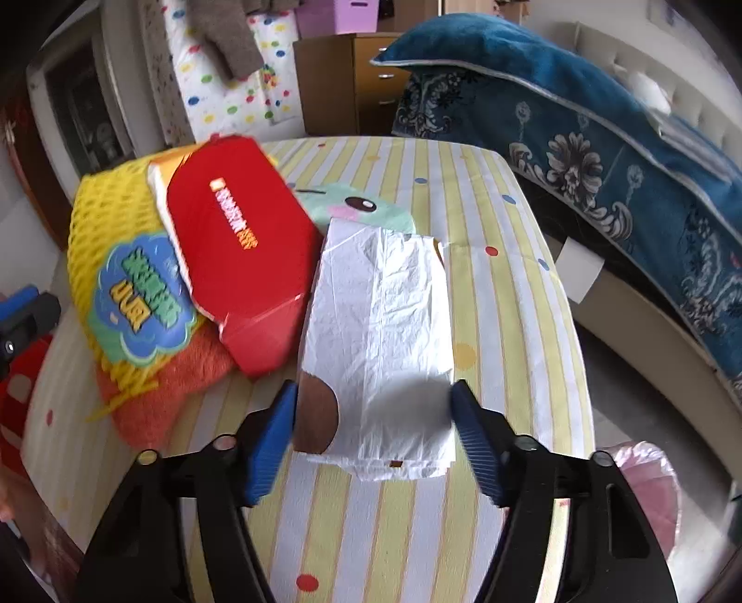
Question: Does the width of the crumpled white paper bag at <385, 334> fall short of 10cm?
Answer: Yes

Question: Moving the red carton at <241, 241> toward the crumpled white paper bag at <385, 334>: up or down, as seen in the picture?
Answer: down

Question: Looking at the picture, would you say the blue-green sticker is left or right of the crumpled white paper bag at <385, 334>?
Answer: left

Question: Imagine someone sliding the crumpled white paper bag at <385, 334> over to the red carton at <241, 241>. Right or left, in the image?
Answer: left

